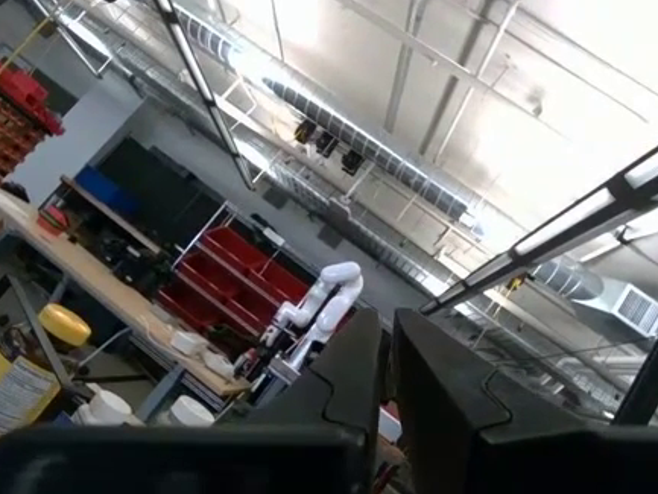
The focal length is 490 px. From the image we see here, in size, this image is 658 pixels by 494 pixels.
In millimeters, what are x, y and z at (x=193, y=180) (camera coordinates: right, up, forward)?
(-1364, 675, 5025)

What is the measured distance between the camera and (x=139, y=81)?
16.803ft

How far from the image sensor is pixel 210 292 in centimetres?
481.1

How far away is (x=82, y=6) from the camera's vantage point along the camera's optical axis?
15.937 ft

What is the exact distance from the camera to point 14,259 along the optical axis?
140.60 inches

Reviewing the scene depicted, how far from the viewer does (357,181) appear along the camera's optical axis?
4.868 meters

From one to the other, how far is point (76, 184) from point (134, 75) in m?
1.293

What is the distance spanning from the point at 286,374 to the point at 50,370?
7.415 ft

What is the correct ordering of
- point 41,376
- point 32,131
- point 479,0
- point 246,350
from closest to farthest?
point 41,376, point 479,0, point 246,350, point 32,131

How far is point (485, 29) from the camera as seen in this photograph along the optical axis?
109.43 inches

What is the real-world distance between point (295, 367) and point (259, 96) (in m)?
3.168

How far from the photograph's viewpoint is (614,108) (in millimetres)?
2619

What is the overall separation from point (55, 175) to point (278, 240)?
226.1cm

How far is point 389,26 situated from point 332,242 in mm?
2507

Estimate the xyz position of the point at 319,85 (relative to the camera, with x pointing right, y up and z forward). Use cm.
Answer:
(-7.8, 142.3, 435.7)

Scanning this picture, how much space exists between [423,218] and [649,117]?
258.2 cm

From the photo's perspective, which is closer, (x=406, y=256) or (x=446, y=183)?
(x=446, y=183)

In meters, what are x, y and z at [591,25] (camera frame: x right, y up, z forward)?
(1.290, 1.089, 2.356)

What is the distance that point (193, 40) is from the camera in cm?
441.8

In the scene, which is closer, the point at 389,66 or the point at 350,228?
the point at 389,66

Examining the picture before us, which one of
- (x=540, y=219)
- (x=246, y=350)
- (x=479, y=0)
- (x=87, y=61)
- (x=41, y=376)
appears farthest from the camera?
(x=87, y=61)

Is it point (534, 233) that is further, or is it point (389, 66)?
point (389, 66)

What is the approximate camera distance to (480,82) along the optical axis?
9.497 ft
